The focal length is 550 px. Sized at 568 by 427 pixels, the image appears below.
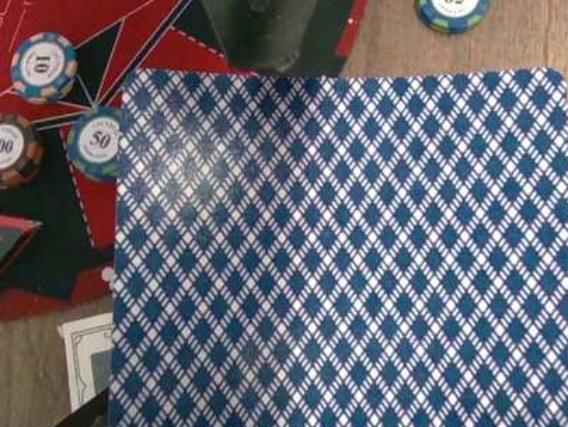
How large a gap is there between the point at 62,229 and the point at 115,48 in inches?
4.37

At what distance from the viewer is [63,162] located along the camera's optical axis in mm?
330

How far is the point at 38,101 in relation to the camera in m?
0.337

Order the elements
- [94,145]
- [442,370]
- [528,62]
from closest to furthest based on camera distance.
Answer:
[442,370]
[528,62]
[94,145]

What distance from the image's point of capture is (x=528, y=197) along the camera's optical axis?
69mm

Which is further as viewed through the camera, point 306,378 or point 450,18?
point 450,18

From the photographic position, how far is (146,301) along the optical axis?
7.2 cm

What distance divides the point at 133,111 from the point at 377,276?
3.9 centimetres

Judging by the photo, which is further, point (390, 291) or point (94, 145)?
point (94, 145)

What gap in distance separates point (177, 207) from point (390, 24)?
267 mm

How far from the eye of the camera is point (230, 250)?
0.235 ft

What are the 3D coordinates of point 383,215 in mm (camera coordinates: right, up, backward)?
(13, 0, -70)

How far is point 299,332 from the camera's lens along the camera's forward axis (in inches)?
2.73

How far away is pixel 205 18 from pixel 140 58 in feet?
0.147

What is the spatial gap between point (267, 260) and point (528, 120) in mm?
39

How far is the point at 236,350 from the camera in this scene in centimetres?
7.0

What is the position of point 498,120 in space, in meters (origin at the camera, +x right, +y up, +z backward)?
(0.029, 0.013, -0.071)

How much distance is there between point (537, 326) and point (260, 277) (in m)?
0.036

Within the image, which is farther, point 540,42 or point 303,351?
point 540,42

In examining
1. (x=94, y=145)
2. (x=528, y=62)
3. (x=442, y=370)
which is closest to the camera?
(x=442, y=370)

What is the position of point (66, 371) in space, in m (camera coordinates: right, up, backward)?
(-0.115, -0.084, -0.310)

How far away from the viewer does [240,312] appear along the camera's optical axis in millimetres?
70

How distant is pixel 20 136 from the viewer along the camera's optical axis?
32.3 cm
